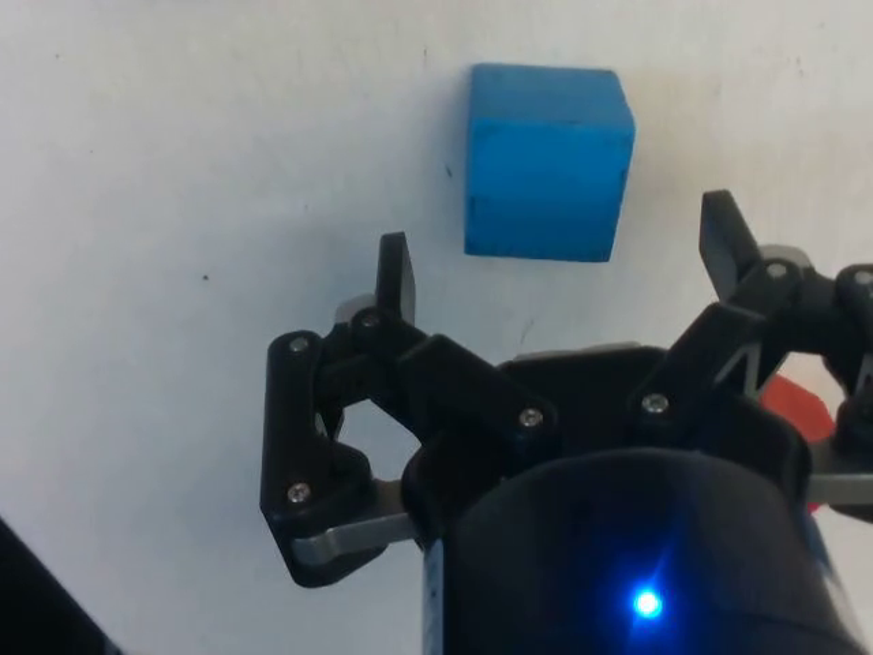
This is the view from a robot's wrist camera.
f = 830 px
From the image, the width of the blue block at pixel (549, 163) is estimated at 5.1 centimetres.
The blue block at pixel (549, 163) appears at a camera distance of 25.8 centimetres.
